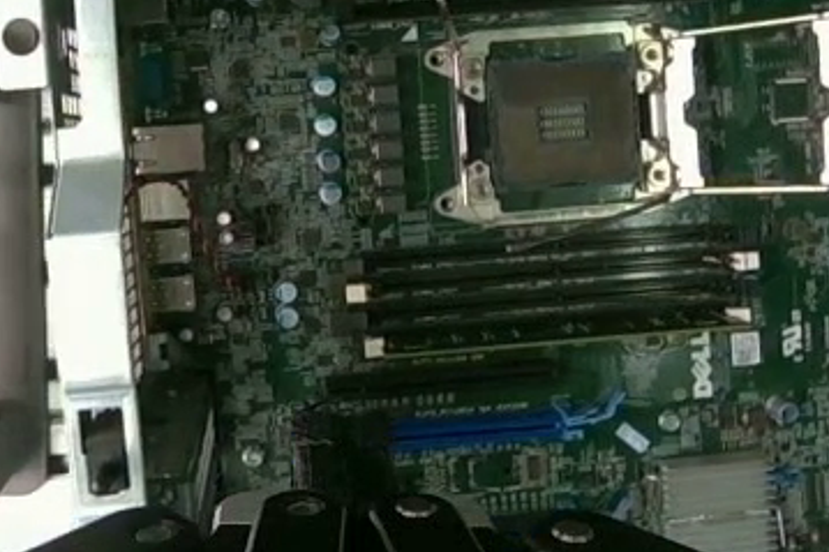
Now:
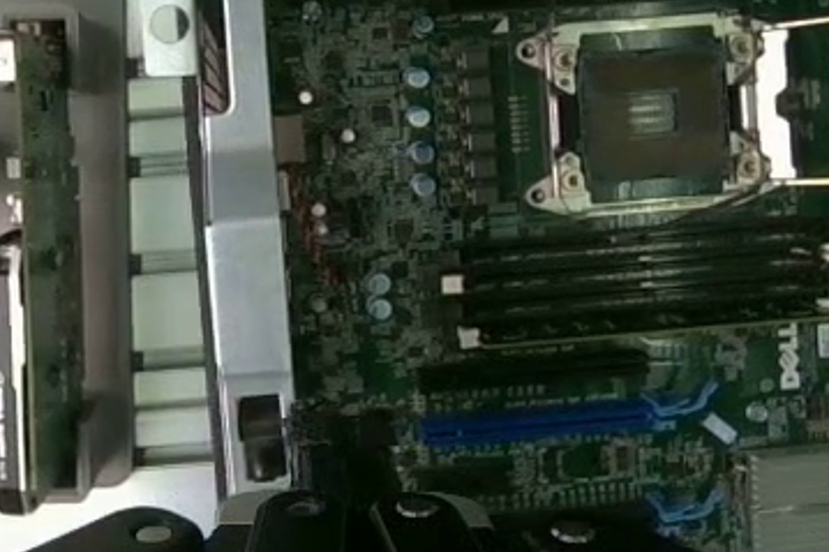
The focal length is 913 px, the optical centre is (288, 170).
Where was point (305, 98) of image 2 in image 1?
[211, 106]
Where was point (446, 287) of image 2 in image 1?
[351, 296]
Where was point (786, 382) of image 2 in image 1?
[698, 391]
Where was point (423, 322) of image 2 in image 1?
[333, 330]
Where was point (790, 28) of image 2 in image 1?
[698, 36]
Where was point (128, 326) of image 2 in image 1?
[41, 334]
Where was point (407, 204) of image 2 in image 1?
[315, 213]
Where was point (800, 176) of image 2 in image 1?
[710, 185]
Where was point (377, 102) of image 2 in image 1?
[285, 111]
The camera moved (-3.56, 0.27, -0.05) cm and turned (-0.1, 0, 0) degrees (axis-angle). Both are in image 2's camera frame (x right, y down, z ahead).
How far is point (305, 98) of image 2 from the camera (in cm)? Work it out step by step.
Match in image 1: (211, 106)
Lens distortion: small
Without the rotation = (211, 106) rotated by (0.1, 0, 0) degrees = (211, 104)
Disparity in x = 211 − 305 = -94 px
Pixels from centre = 211 − 288 = -77 px
Depth = (focal length × move right − pixels from centre × move ahead) ÷ disparity = (913 × (-3.56) − (-77) × (-0.05)) ÷ (-94) = (-3250.28 − 3.85) ÷ (-94) = -3254.13 ÷ (-94) = 34.6 cm
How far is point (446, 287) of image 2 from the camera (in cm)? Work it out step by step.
Match in image 1: (351, 296)
Lens distortion: small
Without the rotation = (351, 296) rotated by (0.1, 0, 0) degrees = (351, 294)
Disparity in x = 351 − 446 = -95 px
Pixels from centre = 351 − 288 = 63 px
Depth = (focal length × move right − pixels from centre × move ahead) ÷ disparity = (913 × (-3.56) − 63 × (-0.05)) ÷ (-95) = (-3250.28 − (-3.15)) ÷ (-95) = -3247.13 ÷ (-95) = 34.2 cm
